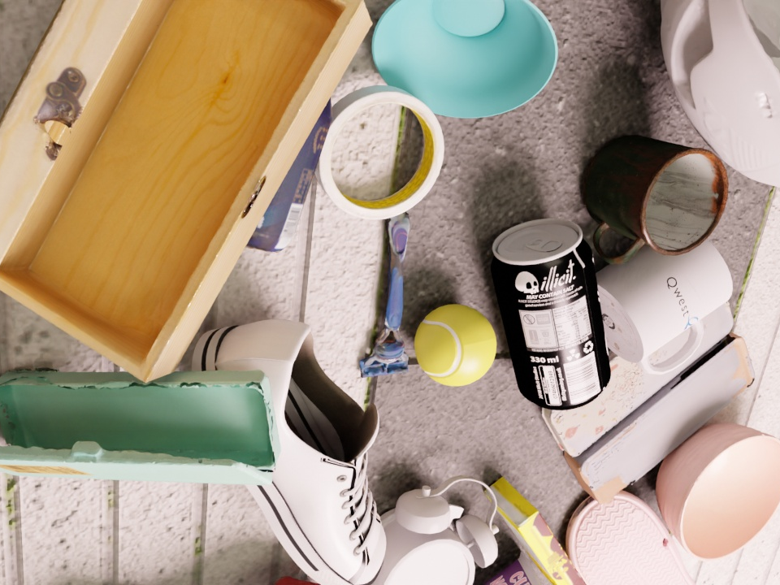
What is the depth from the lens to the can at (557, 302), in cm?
61.4
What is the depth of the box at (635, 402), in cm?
73.0
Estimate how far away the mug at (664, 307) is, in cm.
65.5
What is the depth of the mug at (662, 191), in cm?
60.8
